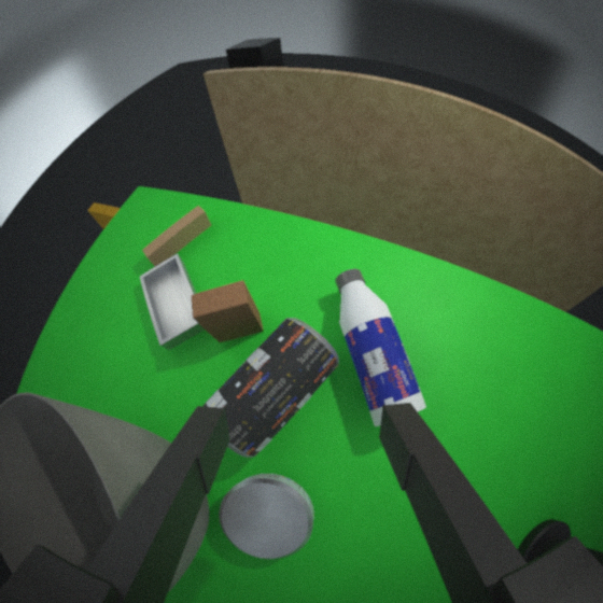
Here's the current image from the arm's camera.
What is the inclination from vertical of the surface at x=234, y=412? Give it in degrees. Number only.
90
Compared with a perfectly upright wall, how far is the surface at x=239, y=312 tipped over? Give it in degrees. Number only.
0
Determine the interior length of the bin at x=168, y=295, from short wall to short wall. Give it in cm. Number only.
9.8
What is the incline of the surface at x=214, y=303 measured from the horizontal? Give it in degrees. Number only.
0
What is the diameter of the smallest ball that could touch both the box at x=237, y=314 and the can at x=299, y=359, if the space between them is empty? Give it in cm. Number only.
2.2
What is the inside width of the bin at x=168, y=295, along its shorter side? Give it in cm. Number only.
5.1
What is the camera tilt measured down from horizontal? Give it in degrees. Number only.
64
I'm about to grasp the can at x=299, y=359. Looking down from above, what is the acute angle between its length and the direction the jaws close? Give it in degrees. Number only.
48
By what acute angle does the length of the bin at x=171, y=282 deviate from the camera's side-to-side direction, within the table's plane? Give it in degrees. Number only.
59
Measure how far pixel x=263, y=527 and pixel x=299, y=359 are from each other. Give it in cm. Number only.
15.7
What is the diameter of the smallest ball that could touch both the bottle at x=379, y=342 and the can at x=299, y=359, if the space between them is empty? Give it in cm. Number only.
1.4
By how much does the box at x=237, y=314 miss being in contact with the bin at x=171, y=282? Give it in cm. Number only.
0.7
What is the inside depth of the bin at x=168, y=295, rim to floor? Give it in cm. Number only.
1.6
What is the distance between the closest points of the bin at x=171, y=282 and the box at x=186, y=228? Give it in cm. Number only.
1.4
